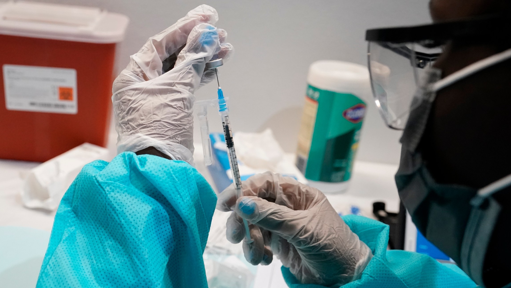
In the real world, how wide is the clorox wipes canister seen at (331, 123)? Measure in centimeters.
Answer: Best guess: 8.2cm.
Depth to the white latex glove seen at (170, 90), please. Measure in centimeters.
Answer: Close to 47.2cm.
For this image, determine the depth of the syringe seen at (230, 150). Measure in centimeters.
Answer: Depth: 48.3cm.
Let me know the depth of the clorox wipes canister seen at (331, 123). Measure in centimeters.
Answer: Somewhere near 75.7cm.
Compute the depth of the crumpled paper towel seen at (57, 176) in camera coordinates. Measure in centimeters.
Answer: That's 68.8cm.
